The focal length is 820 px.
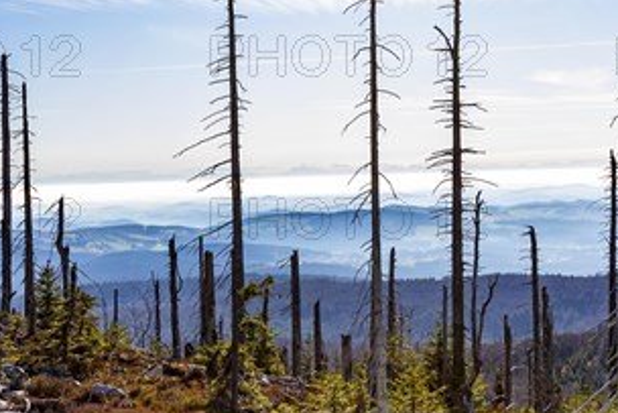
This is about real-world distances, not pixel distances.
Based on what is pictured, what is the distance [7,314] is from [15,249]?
3846 mm

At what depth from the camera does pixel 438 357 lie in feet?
97.4

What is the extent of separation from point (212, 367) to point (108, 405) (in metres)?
5.38

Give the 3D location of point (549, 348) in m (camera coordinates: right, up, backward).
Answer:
(8.38, -4.95, -27.40)

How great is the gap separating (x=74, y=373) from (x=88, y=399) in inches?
161

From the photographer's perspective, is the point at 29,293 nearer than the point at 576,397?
No

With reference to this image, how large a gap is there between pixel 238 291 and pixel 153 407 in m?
3.86

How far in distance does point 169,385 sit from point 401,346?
23.9 ft

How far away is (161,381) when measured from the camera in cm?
2595

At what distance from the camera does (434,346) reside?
31.5 metres

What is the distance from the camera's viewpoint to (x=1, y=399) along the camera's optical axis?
19.9 meters

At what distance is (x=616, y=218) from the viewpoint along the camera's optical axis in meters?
30.7

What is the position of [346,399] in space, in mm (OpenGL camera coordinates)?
(1018, -5238, -21803)

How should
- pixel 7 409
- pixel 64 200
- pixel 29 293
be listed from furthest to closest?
pixel 64 200, pixel 29 293, pixel 7 409

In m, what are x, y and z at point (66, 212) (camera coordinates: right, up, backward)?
(-11.81, -0.41, -42.03)

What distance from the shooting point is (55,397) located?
2103 cm

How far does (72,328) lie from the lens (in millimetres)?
26702

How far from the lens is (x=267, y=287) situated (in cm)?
2396

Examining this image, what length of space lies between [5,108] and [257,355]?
1383 cm

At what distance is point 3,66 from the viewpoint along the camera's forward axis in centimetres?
3389

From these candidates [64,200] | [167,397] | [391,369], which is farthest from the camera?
[64,200]

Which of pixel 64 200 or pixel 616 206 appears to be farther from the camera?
pixel 64 200

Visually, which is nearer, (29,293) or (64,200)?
(29,293)
